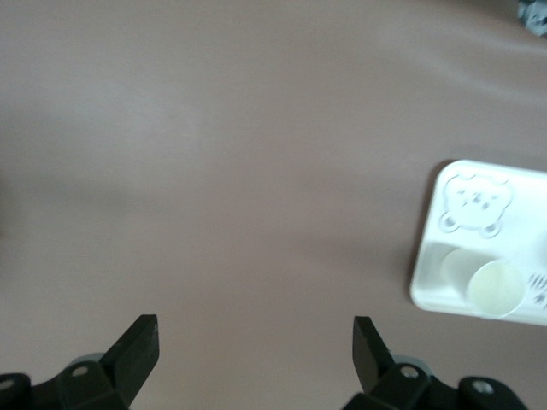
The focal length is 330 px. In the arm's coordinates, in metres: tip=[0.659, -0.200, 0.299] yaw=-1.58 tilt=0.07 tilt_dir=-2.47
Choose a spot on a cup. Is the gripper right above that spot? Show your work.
Cup: at (489, 282)
Where the gripper would land: (259, 222)
Offset right in the image ~ 0.291 m
Offset up in the image ~ -0.071 m
Image right, in the arm's axes = (cos(yaw), sin(yaw)) = (cos(-1.58), sin(-1.58)) = (-0.009, -1.000)
Image up, in the arm's axes = (-sin(yaw), cos(yaw)) = (1.000, -0.009)
Move = offset right * image right + offset up * image up = 0.291 * (-0.009, -1.000) + (-0.071) * (1.000, -0.009) = (-0.074, -0.290) m
New position = tip + move = (0.659, -0.200) + (-0.074, -0.290) = (0.585, -0.490) m
Length of the move = sqrt((-0.074)**2 + (-0.290)**2) = 0.299 m
Lined up (within 0.02 m)? 0.299 >= 0.02, so no
